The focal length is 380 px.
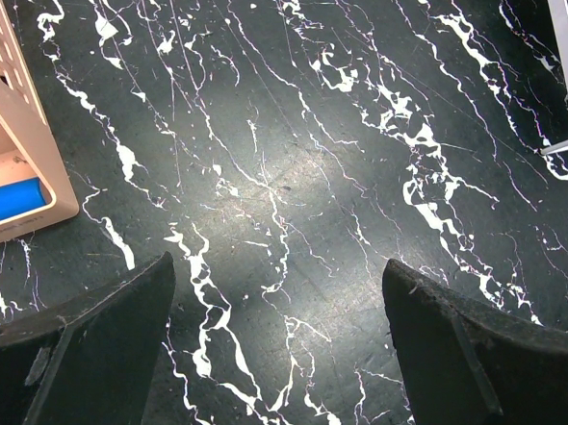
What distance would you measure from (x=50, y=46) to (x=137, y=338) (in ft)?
0.916

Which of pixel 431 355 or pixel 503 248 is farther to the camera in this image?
pixel 503 248

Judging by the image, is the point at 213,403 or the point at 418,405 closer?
the point at 418,405

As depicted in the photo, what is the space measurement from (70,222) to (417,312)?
25.6 cm

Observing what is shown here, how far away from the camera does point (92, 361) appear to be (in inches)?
3.38

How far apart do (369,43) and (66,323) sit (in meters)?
0.332

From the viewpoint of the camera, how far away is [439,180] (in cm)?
32.8

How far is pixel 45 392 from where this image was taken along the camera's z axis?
6.9 centimetres

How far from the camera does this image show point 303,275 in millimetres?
297

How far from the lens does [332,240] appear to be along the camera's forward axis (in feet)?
0.999

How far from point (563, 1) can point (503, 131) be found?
0.106 m

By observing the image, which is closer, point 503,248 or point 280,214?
point 280,214

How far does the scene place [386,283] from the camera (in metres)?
0.142

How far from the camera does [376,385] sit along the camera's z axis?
0.294 m

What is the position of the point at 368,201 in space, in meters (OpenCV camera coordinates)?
(0.070, -0.009, 0.314)

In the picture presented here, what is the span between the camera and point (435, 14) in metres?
0.352

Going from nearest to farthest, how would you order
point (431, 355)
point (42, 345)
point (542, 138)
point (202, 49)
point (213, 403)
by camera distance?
point (42, 345) → point (431, 355) → point (213, 403) → point (202, 49) → point (542, 138)

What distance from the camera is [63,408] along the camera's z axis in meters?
0.074

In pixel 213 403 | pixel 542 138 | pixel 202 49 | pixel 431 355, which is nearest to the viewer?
pixel 431 355

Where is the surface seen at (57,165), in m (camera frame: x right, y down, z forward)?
(-0.160, -0.033, 0.264)

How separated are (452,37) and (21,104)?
14.08 inches

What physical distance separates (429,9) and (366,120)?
0.132 m

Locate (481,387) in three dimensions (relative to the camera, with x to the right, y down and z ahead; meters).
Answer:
(0.039, 0.035, 0.074)
